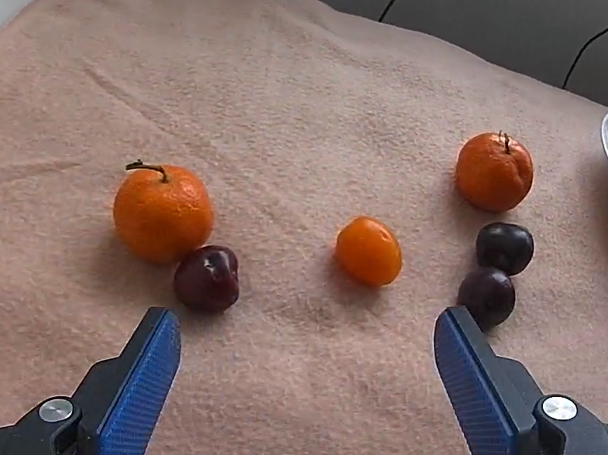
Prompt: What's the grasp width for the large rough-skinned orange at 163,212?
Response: 3.6 centimetres

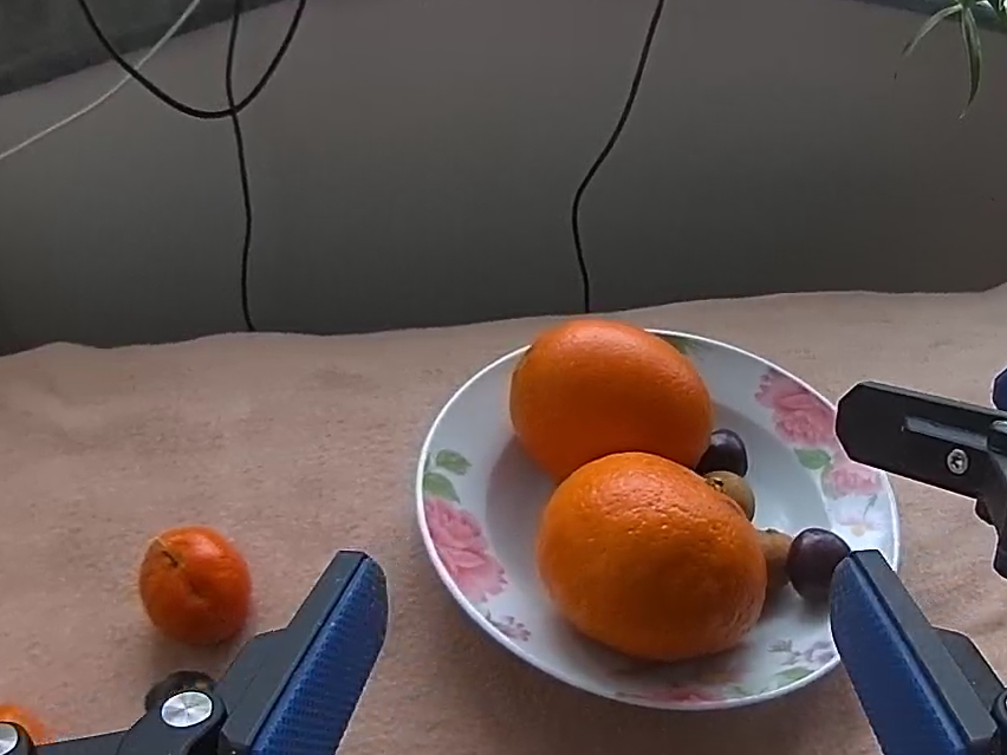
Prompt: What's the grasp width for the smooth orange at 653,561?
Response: 7.2 centimetres

